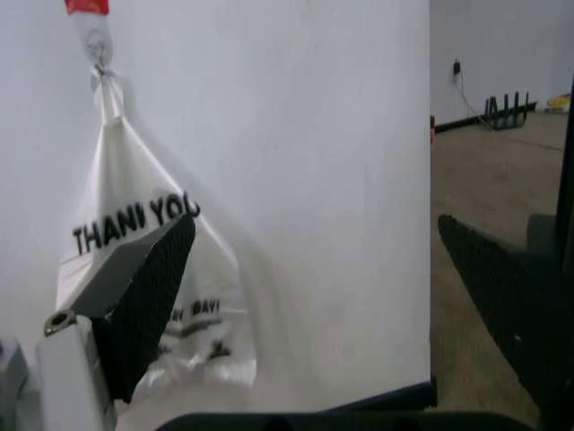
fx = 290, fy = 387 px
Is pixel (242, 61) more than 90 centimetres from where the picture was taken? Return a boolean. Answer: false
